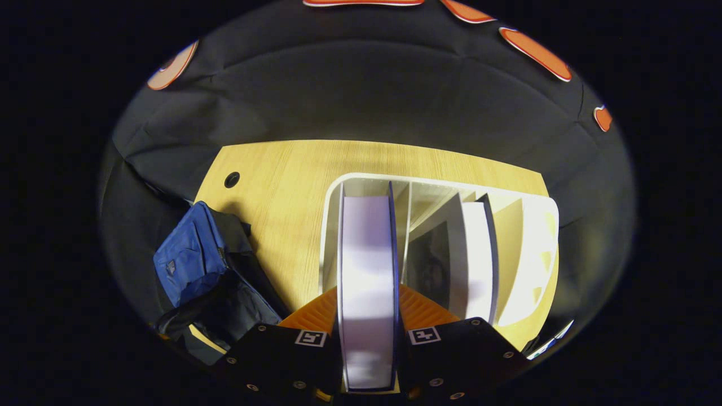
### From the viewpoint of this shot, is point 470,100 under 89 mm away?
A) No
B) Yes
A

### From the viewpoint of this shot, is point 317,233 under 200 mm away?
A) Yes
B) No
B

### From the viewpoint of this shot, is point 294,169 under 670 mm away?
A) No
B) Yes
B

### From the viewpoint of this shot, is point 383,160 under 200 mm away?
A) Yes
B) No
B

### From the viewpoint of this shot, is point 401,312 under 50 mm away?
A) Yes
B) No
B

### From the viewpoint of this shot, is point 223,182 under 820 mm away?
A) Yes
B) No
A

